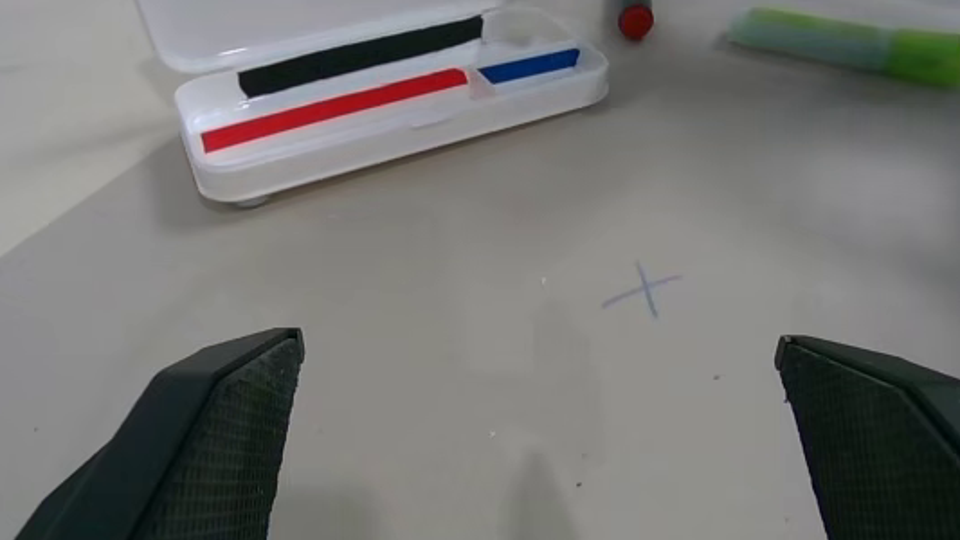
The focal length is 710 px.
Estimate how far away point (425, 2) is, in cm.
32.3
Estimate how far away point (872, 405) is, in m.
0.079
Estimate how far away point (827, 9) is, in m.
0.380
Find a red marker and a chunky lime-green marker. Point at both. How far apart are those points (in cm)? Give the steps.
Red marker: at (636, 17), depth ≈ 35.7 cm
Chunky lime-green marker: at (914, 56), depth ≈ 32.4 cm
Gap in the image plane ≈ 12.6 cm
Depth gap = 35.7 − 32.4 = 3.3 cm
Distance = √(gap in the image plane² + depth gap²) = √(12.6² + 3.3²) = 13.0 cm
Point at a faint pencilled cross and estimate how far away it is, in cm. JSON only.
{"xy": [649, 287], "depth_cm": 23.8}
